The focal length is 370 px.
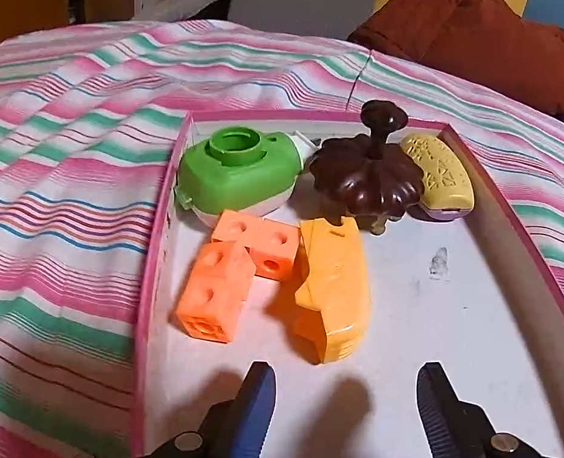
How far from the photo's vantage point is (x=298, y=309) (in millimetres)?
163

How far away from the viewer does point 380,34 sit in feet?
1.623

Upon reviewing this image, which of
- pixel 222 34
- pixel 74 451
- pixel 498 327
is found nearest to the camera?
pixel 74 451

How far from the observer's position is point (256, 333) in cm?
15.4

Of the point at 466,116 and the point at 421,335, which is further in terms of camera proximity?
the point at 466,116

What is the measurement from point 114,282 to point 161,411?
7.2 centimetres

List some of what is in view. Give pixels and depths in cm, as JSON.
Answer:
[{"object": "rust-brown pillow", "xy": [499, 37], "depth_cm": 44.6}]

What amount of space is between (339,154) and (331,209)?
0.100 feet

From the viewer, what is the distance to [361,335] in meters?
0.136

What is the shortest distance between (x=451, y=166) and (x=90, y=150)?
0.813 ft

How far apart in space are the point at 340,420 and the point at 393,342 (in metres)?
0.045

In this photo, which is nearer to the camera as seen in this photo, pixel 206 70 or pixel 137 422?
pixel 137 422

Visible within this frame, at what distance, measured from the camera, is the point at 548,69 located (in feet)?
1.446

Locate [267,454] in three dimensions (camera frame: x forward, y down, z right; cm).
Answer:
(11.9, 8.2, -0.8)

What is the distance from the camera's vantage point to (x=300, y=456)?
0.389 ft

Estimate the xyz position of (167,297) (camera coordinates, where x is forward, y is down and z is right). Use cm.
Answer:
(16.0, 2.9, -5.2)

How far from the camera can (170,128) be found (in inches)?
10.35

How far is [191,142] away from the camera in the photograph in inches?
9.10
